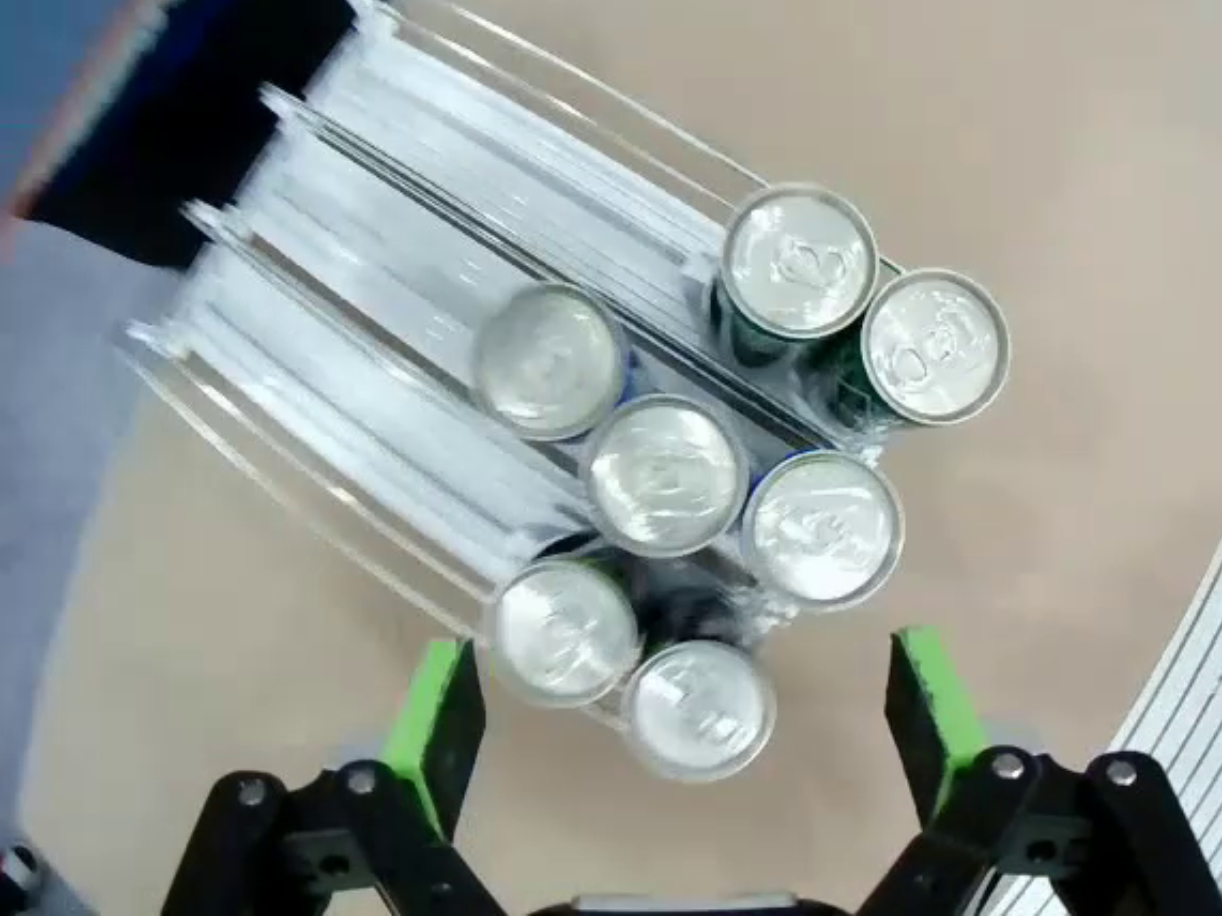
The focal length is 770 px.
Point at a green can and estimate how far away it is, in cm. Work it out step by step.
Position in the image: (923, 360)
Edges: (869, 311), (962, 420)
Size in the image = sqrt((962 - 869)^2 + (420 - 311)^2) = 143 px
Real size ≈ 4.7 cm
Depth = focal length * real size / size in the image = 770 * 4.7 / 143 = 25.3 cm
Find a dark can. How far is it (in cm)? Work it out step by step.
Position in the image: (795, 283)
Edges: (751, 197), (821, 336)
Size in the image = sqrt((821 - 751)^2 + (336 - 197)^2) = 156 px
Real size ≈ 5.2 cm
Depth = focal length * real size / size in the image = 770 * 5.2 / 156 = 25.7 cm
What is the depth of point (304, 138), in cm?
38.7
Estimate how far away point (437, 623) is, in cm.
38.1
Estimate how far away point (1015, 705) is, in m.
0.375
